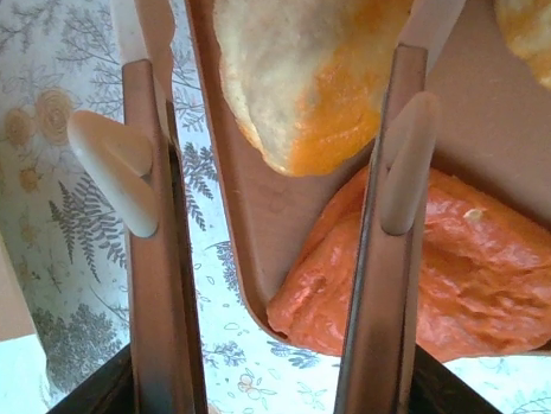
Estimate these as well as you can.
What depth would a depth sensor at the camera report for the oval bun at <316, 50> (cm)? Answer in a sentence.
By my estimate, the oval bun at <316, 50> is 17.1 centimeters from the camera.
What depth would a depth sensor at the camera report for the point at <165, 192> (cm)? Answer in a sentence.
By my estimate, the point at <165, 192> is 8.4 centimeters from the camera.
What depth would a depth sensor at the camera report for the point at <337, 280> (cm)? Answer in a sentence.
By my estimate, the point at <337, 280> is 21.0 centimeters from the camera.
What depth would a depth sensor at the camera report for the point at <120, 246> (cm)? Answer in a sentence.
By my estimate, the point at <120, 246> is 31.4 centimeters from the camera.
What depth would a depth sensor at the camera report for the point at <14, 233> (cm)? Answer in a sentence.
By my estimate, the point at <14, 233> is 35.7 centimeters from the camera.
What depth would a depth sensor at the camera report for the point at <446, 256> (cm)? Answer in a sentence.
By my estimate, the point at <446, 256> is 19.5 centimeters from the camera.
